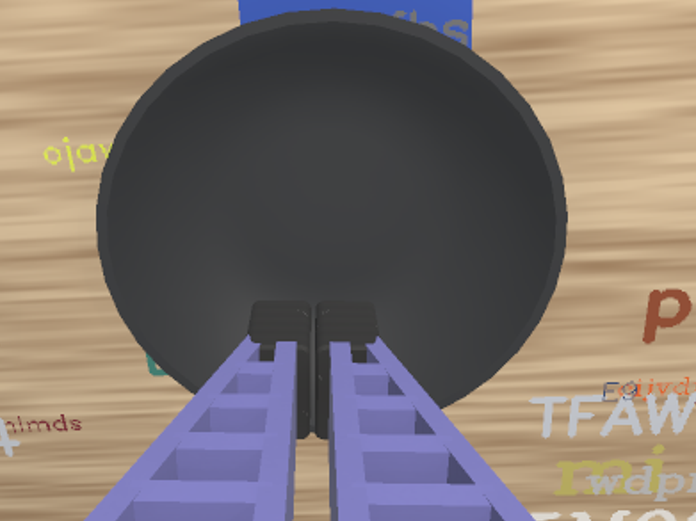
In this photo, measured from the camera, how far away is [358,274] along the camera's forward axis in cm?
22.4

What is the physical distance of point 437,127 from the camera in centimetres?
19.8

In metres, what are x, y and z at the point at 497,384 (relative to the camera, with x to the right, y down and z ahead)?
(0.052, 0.043, 0.251)

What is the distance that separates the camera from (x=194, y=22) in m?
0.189

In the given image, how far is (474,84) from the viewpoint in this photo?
175mm

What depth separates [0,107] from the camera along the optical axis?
0.652 ft

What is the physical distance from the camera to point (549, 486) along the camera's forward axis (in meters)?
0.273

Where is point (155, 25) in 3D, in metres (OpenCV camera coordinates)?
(-0.055, -0.067, 0.189)

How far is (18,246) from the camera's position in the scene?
220 mm

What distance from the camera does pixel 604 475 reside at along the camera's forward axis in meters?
0.271
